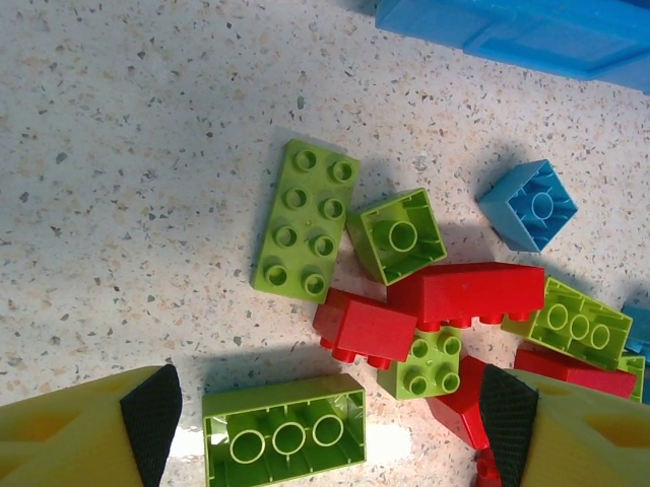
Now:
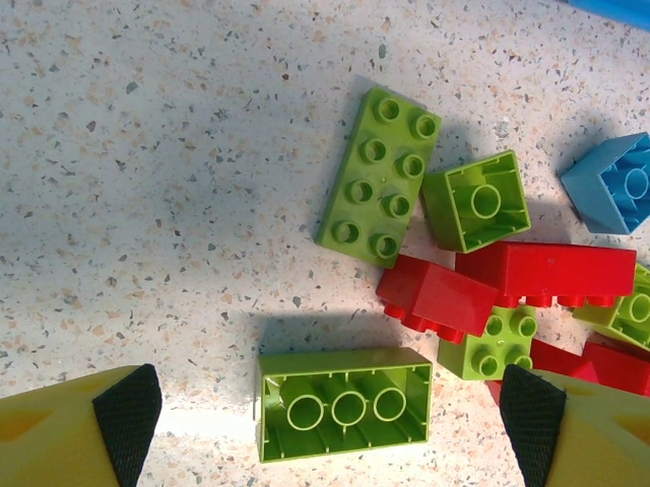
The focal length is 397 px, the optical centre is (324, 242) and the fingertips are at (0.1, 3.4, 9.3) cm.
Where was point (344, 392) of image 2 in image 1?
[283, 423]
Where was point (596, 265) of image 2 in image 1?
[508, 285]
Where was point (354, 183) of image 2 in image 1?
[279, 229]
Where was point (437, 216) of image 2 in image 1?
[362, 250]
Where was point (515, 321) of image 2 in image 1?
[441, 341]
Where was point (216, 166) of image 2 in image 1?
[149, 223]
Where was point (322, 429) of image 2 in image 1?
[267, 459]
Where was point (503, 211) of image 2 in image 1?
[423, 241]
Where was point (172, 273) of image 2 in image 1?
[114, 326]
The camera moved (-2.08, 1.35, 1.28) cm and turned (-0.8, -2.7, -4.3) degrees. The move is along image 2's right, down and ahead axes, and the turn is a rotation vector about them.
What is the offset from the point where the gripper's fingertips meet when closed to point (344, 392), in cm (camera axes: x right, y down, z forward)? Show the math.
In image 1: (283, 423)
Lens distortion: small
Corrected for the turn = (283, 423) rotated by (0.8, 2.7, 4.3) degrees = (289, 413)
Shift in x = 289 - 344 = -55 px
Pixels from centre = 289 - 324 = -35 px
Depth = (focal length * move right - pixels from centre * move ahead) / shift = (397 * (-2.08) - (-35) * 1.28) / (-55) = (-825.76 - (-44.8)) / (-55) = -780.96 / (-55) = 14.2 cm
Right of the camera = (x - centre x) * depth / focal length = (344 - 324) * 14.2 / 397 = 0.7 cm
Down from the camera = (y - centre y) * depth / focal length = (392 - 242) * 14.2 / 397 = 5.4 cm
From the fingertips = (right, down, depth) - fingertips = (0.7, 5.4, 14.2) - (0.1, 3.4, 9.3) = (0.6, 2.0, 4.9) cm
Would closing now pinch that exact spot? no
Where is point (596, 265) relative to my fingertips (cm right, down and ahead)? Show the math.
In image 1: (508, 285)
Lens distortion: small
Corrected for the turn = (508, 285) rotated by (0.8, 2.7, 4.3) degrees = (527, 295)
Shift in x = 527 - 596 = -69 px
Pixels from centre = 527 - 324 = 203 px
Depth = (focal length * move right - pixels from centre * move ahead) / shift = (397 * (-2.08) - 203 * 1.28) / (-69) = (-825.76 - 259.84) / (-69) = -1085.6 / (-69) = 15.7 cm
Right of the camera ≈ 10.9 cm
Down from the camera ≈ 0.9 cm
From the fingertips = (right, down, depth) - fingertips = (10.9, 0.9, 15.7) - (0.1, 3.4, 9.3) = (10.8, -2.5, 6.4) cm
Would closing now pinch that exact spot? no
